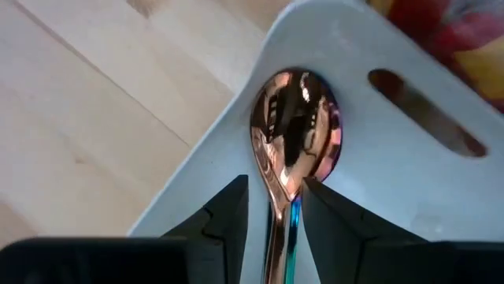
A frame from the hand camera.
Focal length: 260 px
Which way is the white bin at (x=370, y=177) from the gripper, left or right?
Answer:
Right
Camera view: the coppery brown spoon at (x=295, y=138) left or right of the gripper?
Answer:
Right
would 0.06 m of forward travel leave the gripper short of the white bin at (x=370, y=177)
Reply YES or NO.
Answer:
NO
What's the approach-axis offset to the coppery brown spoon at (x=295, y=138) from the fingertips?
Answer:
3.6 cm
